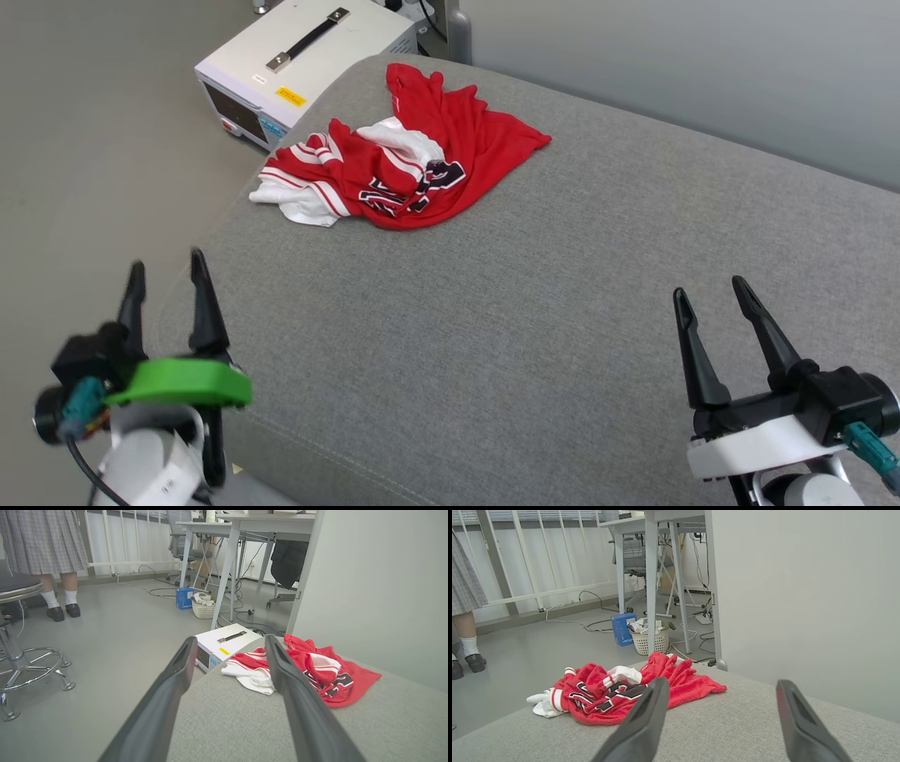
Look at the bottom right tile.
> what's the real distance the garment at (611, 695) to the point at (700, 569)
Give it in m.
That's roughly 2.538 m.
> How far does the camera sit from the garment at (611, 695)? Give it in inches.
Roughly 16.0 in from the viewpoint.
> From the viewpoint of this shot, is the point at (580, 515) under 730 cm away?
Yes.
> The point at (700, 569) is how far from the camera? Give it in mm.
About 2803 mm from the camera.
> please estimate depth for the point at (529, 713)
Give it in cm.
The depth is 48.0 cm.
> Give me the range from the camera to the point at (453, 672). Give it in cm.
Roughly 169.4 cm.
